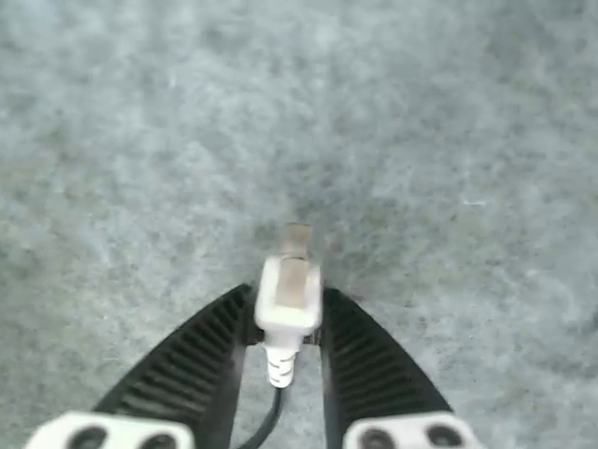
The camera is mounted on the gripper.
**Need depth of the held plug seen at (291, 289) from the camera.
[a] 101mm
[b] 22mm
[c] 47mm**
[a] 101mm

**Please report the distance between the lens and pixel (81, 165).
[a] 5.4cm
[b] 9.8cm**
[b] 9.8cm

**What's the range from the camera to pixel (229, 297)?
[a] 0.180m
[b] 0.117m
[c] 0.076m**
[b] 0.117m

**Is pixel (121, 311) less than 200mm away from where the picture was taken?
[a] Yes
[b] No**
[a] Yes

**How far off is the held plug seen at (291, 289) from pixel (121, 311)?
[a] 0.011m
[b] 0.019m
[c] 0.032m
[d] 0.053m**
[d] 0.053m

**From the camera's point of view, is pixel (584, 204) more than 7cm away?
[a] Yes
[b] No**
[a] Yes

